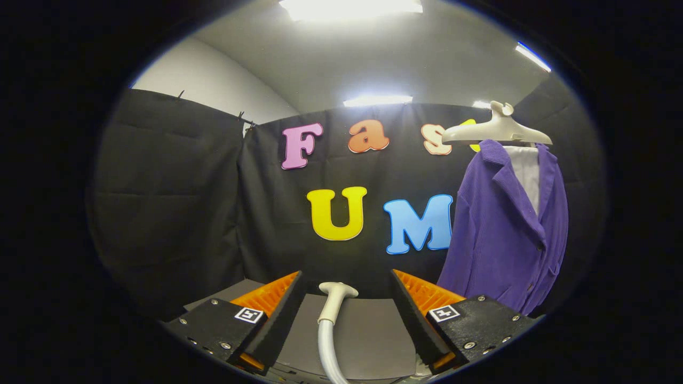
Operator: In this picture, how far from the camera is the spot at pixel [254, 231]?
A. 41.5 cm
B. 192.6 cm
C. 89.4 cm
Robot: C
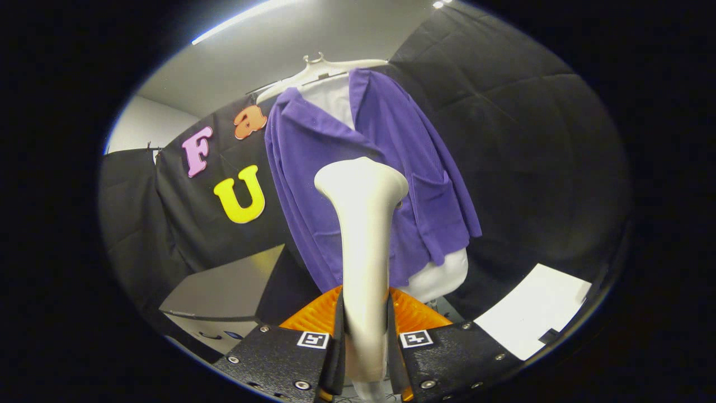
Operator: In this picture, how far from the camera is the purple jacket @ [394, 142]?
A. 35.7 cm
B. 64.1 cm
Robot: A
